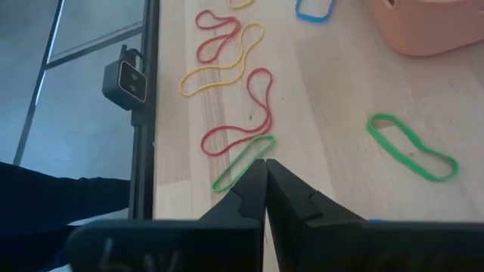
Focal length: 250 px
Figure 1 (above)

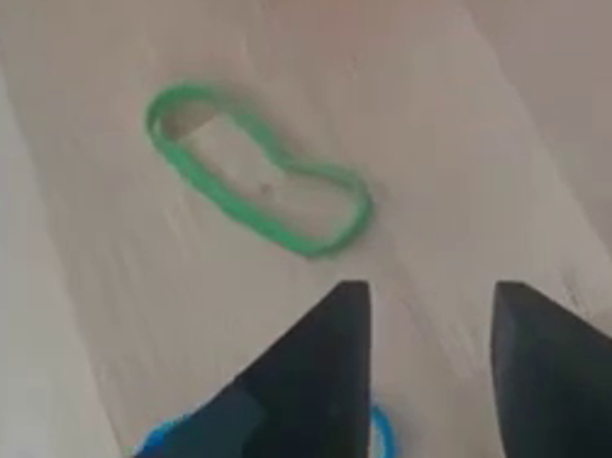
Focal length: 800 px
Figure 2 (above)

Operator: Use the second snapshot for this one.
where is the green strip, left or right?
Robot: Left
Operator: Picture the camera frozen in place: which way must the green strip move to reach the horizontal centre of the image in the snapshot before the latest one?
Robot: Left
